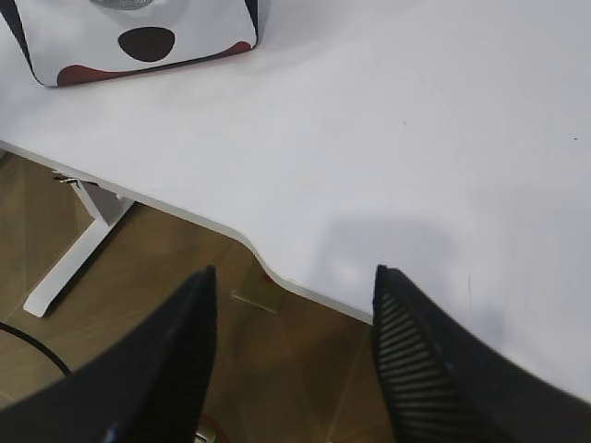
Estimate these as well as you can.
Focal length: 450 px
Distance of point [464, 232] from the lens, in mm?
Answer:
364
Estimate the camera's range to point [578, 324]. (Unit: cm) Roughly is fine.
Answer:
32
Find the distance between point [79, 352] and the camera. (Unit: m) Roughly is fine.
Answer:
1.11
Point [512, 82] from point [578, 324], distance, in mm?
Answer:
257
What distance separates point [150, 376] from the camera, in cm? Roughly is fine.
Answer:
7
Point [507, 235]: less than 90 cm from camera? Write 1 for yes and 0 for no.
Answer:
1
